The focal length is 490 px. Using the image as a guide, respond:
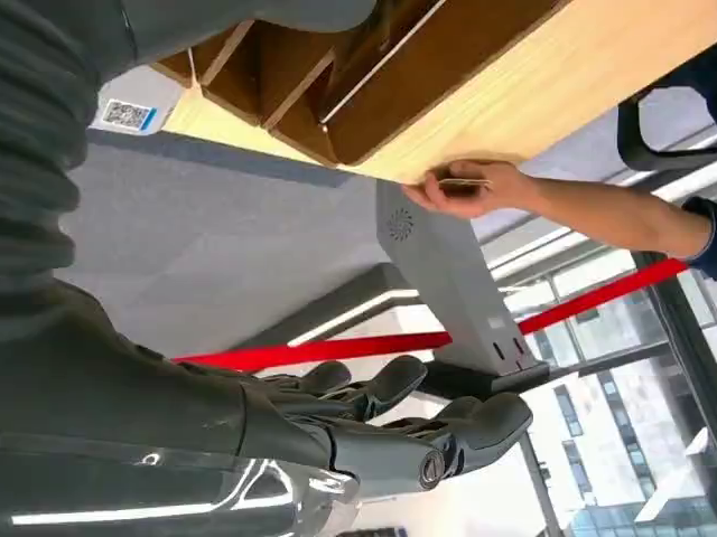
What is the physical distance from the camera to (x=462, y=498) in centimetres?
300.6

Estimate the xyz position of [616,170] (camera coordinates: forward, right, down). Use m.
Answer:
(2.750, 1.532, -0.583)

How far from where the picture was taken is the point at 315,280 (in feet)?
10.682

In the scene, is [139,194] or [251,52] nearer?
[251,52]

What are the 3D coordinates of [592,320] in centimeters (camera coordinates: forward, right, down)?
(339.0, 170.2, 38.0)

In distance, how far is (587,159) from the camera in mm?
2490

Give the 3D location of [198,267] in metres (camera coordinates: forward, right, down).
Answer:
(2.590, -0.821, -0.002)

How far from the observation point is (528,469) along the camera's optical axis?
344.4 cm

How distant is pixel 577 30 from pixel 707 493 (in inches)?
140.98

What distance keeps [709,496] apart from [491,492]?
4.445 ft

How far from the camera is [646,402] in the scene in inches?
121.37

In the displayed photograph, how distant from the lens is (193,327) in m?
3.526

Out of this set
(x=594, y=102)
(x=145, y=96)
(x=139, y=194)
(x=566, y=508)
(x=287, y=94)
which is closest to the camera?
(x=287, y=94)

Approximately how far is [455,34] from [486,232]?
3110 mm

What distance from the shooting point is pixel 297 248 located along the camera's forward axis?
2.698 metres

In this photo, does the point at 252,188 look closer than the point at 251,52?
No

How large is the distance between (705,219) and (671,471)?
318.6 cm

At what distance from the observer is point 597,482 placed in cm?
325.9

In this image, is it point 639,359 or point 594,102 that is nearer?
point 594,102

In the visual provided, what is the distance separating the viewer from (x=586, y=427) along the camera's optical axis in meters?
3.337

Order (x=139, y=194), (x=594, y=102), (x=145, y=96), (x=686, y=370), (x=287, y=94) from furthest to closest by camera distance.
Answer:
(x=686, y=370) > (x=139, y=194) > (x=594, y=102) > (x=145, y=96) > (x=287, y=94)

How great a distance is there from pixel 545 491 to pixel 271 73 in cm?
383.3

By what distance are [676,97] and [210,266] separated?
2385 mm
